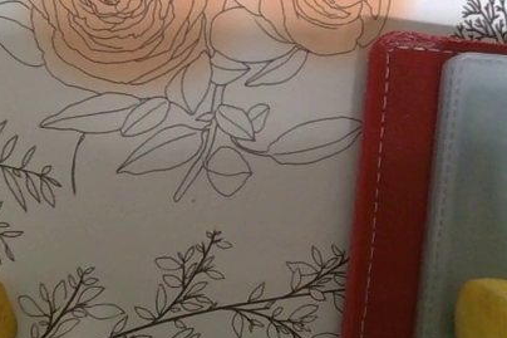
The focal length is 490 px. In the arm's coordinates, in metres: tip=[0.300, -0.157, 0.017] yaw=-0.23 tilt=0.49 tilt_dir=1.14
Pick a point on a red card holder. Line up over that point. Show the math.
Red card holder: at (407, 60)
Going straight down, the gripper lands at: (246, 292)
Offset right in the picture ≈ 0.031 m
Offset up in the picture ≈ 0.045 m
Picture right, in the arm's axes = (cos(yaw), sin(yaw)) = (cos(-0.23), sin(-0.23)) = (0.974, -0.228)
Picture up, in the arm's axes = (-sin(yaw), cos(yaw)) = (0.228, 0.974)
Move = offset right · picture right + offset up · picture up = 0.031 · (0.974, -0.228) + 0.045 · (0.228, 0.974) = (0.040, 0.037) m
Goal = tip + move = (0.300, -0.157) + (0.040, 0.037) = (0.340, -0.120) m
Length of the move = √(0.040² + 0.037²) = 0.054 m
Lined up before moving (within 0.02 m)? 0.054 ≥ 0.02, so no
